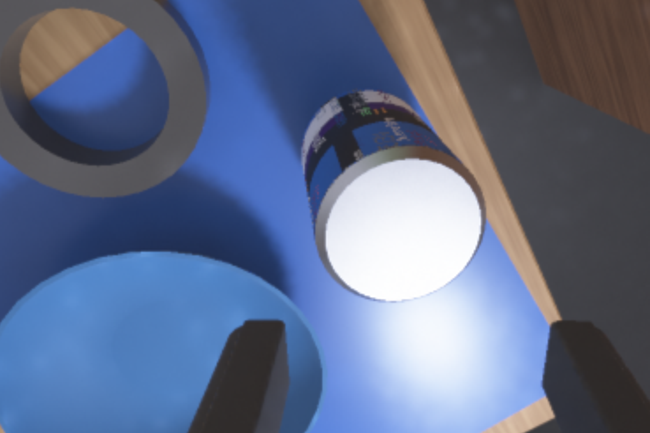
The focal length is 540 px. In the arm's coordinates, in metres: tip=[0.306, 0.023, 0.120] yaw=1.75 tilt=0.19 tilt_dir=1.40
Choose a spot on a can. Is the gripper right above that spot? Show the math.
Can: pixel (388, 198)
Where the gripper would land: (360, 203)
Gap right in the image ≈ 0.011 m
Gap up in the image ≈ 0.001 m
Image right, in the arm's axes = (cos(yaw), sin(yaw)) = (cos(1.75), sin(1.75)) = (-0.178, 0.984)
Image up, in the arm's axes = (-sin(yaw), cos(yaw)) = (-0.984, -0.178)
Move = gap right * image right + gap up * image up = 0.011 * (-0.178, 0.984) + 0.001 * (-0.984, -0.178) = (-0.003, 0.011) m
New position = tip + move = (0.306, 0.023) + (-0.003, 0.011) = (0.303, 0.034) m
Distance to move = sqrt((-0.003)^2 + 0.011^2) = 0.011 m
Lined up (within 0.02 m)? 0.011 < 0.02, so yes
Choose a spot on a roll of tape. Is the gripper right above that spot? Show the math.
Roll of tape: pixel (18, 118)
Where the gripper would land: (360, 203)
Gap right in the image ≈ -0.155 m
Gap up in the image ≈ 0.018 m
Image right, in the arm's axes = (cos(yaw), sin(yaw)) = (cos(1.75), sin(1.75)) = (-0.178, 0.984)
Image up, in the arm's axes = (-sin(yaw), cos(yaw)) = (-0.984, -0.178)
Move = gap right * image right + gap up * image up = -0.155 * (-0.178, 0.984) + 0.018 * (-0.984, -0.178) = (0.010, -0.156) m
New position = tip + move = (0.306, 0.023) + (0.010, -0.156) = (0.316, -0.133) m
Distance to move = sqrt(0.010^2 + (-0.156)^2) = 0.156 m
Lined up (within 0.02 m)? 0.156 >= 0.02, so no
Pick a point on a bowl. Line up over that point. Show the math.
Bowl: pixel (134, 365)
Where the gripper would land: (360, 203)
Gap right in the image ≈ -0.138 m
Gap up in the image ≈ -0.156 m
Image right, in the arm's axes = (cos(yaw), sin(yaw)) = (cos(1.75), sin(1.75)) = (-0.178, 0.984)
Image up, in the arm's axes = (-sin(yaw), cos(yaw)) = (-0.984, -0.178)
Move = gap right * image right + gap up * image up = -0.138 * (-0.178, 0.984) + (-0.156) * (-0.984, -0.178) = (0.178, -0.108) m
New position = tip + move = (0.306, 0.023) + (0.178, -0.108) = (0.484, -0.085) m
Distance to move = sqrt(0.178^2 + (-0.108)^2) = 0.208 m
Already lined up (within 0.02 m)? 0.208 >= 0.02, so no
